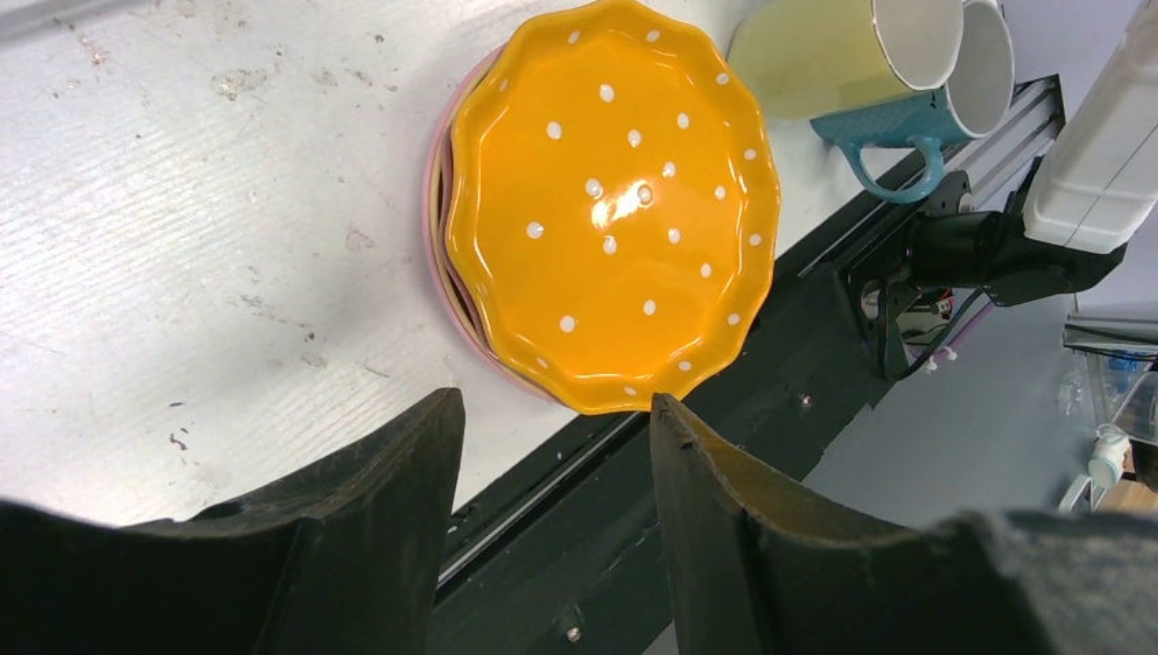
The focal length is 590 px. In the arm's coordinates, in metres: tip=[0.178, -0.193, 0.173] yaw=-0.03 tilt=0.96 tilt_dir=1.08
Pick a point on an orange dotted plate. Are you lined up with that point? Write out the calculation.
Orange dotted plate: at (616, 201)
Going straight down, the gripper lands at: (387, 349)
Error right in the picture ≈ 0.100 m
Error up in the picture ≈ 0.074 m
Picture right, in the arm's axes = (cos(yaw), sin(yaw)) = (cos(-0.03), sin(-0.03)) = (1.000, -0.030)
Picture up, in the arm's axes = (-sin(yaw), cos(yaw)) = (0.030, 1.000)
Move = error right × picture right + error up × picture up = 0.100 × (1.000, -0.030) + 0.074 × (0.030, 1.000) = (0.102, 0.071) m
New position = tip + move = (0.178, -0.193) + (0.102, 0.071) = (0.280, -0.122) m
Distance to move = √(0.102² + 0.071²) = 0.124 m
Lined up (within 0.02 m)? 0.124 ≥ 0.02, so no
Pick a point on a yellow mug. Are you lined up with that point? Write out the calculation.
Yellow mug: at (826, 55)
Going straight down, the gripper lands at: (387, 349)
Error right in the picture ≈ 0.208 m
Error up in the picture ≈ 0.156 m
Picture right, in the arm's axes = (cos(yaw), sin(yaw)) = (cos(-0.03), sin(-0.03)) = (1.000, -0.030)
Picture up, in the arm's axes = (-sin(yaw), cos(yaw)) = (0.030, 1.000)
Move = error right × picture right + error up × picture up = 0.208 × (1.000, -0.030) + 0.156 × (0.030, 1.000) = (0.213, 0.150) m
New position = tip + move = (0.178, -0.193) + (0.213, 0.150) = (0.391, -0.043) m
Distance to move = √(0.213² + 0.150²) = 0.261 m
Lined up (within 0.02 m)? 0.261 ≥ 0.02, so no
